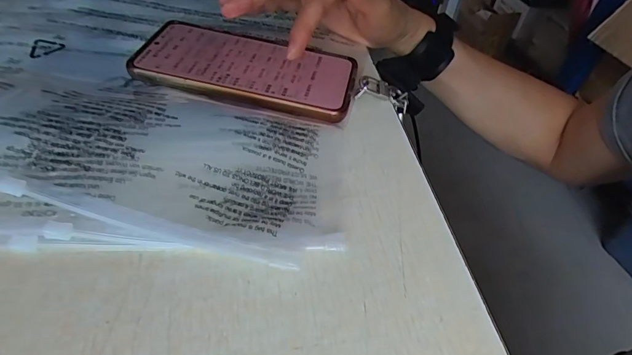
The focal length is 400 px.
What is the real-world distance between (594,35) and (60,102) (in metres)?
1.194

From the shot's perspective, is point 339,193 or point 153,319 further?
point 339,193

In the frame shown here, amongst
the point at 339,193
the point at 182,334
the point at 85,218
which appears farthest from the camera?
the point at 339,193

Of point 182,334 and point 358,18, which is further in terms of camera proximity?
point 358,18

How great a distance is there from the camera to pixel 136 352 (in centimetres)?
17.2

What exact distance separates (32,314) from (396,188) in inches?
7.86

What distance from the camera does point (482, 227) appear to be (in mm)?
1145

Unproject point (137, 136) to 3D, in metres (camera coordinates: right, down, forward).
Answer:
(-0.104, -0.024, 0.232)

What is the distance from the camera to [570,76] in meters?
1.183

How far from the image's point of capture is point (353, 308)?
0.193 metres

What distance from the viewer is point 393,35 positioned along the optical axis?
332mm

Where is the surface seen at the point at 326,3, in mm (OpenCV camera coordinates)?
(8, -133, 304)

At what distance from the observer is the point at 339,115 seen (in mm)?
279

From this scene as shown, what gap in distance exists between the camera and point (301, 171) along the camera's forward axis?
0.787ft

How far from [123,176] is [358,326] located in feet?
0.478

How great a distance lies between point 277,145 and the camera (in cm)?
24.4

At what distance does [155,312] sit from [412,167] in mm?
174

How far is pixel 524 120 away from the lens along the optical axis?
0.389 meters

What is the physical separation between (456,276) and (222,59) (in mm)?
224

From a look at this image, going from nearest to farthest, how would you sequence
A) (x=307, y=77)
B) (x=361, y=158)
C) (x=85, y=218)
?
(x=85, y=218) < (x=361, y=158) < (x=307, y=77)

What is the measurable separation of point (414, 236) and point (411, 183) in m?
0.043

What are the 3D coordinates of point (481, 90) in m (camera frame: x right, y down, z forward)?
(0.158, -0.083, 0.381)

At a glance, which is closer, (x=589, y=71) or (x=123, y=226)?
(x=123, y=226)
